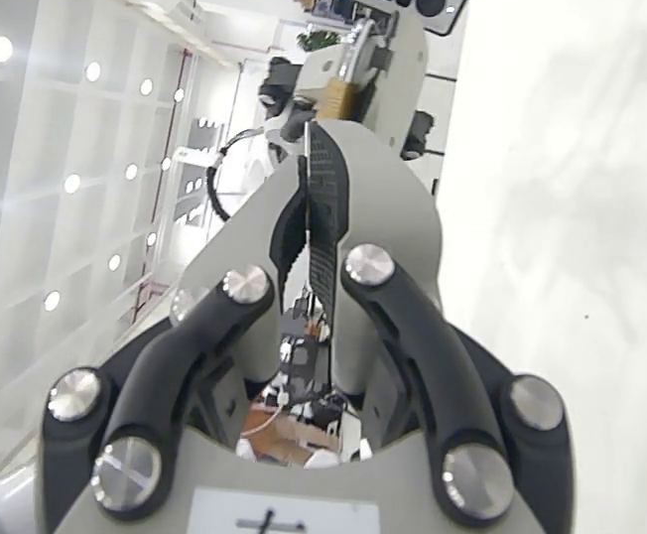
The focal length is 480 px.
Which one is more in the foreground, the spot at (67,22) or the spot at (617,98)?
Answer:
the spot at (617,98)
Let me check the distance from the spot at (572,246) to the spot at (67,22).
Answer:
509 cm
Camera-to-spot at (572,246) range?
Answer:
35 cm
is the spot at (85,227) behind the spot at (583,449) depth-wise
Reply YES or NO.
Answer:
YES
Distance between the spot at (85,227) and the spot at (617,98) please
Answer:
591 cm
